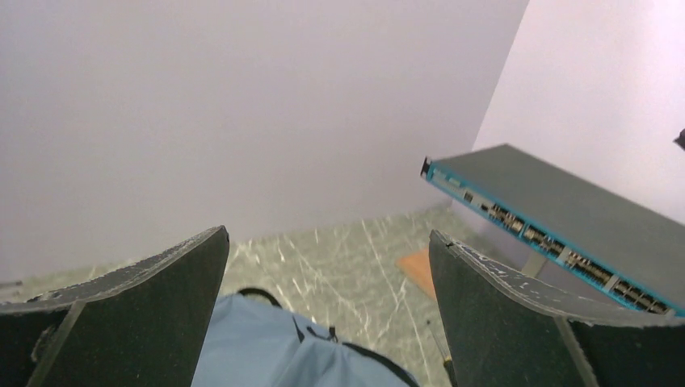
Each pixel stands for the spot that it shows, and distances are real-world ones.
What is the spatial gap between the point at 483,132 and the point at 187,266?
3.491 ft

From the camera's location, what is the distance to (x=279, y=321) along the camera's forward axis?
57.7cm

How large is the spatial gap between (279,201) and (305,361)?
45.2 cm

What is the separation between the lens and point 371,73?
0.787m

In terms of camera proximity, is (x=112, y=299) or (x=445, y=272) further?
(x=445, y=272)

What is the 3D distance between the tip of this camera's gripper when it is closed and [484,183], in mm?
563

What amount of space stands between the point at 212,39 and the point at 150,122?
18.9 centimetres

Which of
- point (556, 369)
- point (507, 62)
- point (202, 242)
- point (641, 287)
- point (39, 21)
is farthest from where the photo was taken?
point (507, 62)

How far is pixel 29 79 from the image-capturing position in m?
0.533

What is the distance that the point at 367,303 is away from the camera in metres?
0.765

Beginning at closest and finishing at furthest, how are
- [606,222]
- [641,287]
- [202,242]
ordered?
1. [202,242]
2. [641,287]
3. [606,222]

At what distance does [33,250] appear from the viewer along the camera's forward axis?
0.669m

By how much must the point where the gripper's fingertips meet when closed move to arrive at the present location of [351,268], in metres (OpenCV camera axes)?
(0.031, 0.161, 0.701)

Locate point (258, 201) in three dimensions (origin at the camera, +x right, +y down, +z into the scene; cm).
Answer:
(-20.1, 1.3, 83.9)

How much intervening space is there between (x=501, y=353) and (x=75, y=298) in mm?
95

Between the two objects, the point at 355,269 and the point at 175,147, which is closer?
the point at 175,147

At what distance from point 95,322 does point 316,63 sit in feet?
2.344

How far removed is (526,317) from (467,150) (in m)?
1.080

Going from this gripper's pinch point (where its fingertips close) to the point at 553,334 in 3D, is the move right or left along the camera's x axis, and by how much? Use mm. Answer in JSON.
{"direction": "right", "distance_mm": 44}

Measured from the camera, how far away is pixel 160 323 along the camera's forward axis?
0.309 feet

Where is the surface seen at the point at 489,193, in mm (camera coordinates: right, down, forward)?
(261, -5, 612)

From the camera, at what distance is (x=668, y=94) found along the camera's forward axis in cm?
66.0

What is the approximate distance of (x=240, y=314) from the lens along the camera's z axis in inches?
22.60

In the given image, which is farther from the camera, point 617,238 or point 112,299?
point 617,238

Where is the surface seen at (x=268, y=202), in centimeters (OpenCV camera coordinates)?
(-17.9, 1.7, 85.5)

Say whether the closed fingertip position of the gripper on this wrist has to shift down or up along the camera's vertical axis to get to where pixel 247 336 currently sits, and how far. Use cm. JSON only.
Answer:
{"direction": "down", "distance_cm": 19.2}

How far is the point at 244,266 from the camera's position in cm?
79.9
